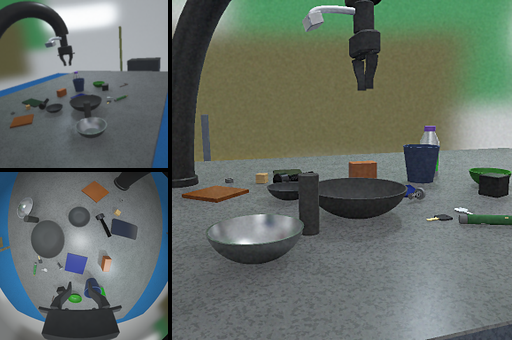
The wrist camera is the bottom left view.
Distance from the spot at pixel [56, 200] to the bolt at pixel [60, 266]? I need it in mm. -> They're about 333 millimeters apart.
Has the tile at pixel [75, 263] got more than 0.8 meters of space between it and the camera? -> No.
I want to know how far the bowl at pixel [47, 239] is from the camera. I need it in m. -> About 0.320 meters from the camera.
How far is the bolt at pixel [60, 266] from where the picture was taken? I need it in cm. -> The depth is 35.6 centimeters.
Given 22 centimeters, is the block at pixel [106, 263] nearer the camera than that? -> No.
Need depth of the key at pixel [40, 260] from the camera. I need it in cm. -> Depth: 35.8 centimeters.
